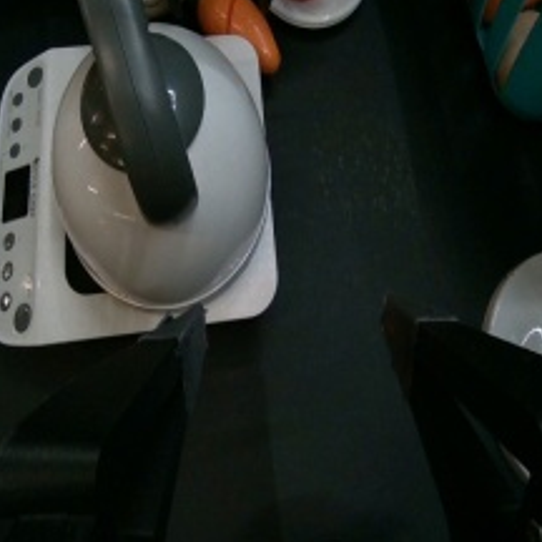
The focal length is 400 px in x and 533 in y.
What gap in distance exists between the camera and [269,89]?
291mm

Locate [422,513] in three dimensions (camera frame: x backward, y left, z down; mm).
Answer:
(-231, -90, 108)

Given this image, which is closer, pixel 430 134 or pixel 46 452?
pixel 46 452

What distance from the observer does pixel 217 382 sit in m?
0.24

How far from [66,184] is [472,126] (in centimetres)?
27.7

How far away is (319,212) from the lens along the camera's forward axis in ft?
0.88

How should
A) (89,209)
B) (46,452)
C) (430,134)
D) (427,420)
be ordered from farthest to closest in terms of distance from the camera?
(430,134)
(89,209)
(427,420)
(46,452)

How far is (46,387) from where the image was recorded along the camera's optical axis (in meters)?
0.24

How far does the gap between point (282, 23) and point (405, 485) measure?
26.2cm

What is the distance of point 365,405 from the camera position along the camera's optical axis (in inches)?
9.56

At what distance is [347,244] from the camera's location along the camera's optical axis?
26.5cm

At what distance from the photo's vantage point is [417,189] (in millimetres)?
278

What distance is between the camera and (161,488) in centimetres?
10.6

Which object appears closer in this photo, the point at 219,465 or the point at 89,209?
the point at 89,209

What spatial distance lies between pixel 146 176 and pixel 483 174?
24.5 centimetres

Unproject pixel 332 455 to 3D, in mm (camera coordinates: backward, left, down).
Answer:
(-236, -37, 83)

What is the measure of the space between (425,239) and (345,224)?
0.184 feet

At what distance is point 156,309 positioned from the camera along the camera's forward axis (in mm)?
222

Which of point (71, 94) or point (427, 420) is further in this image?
point (71, 94)

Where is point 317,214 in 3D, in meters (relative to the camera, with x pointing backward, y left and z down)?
(-0.269, -0.032, -0.029)

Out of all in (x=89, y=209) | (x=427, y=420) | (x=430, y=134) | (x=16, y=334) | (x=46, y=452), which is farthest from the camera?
(x=430, y=134)

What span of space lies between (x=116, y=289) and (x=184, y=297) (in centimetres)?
3.7

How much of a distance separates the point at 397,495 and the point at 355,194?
0.15 m
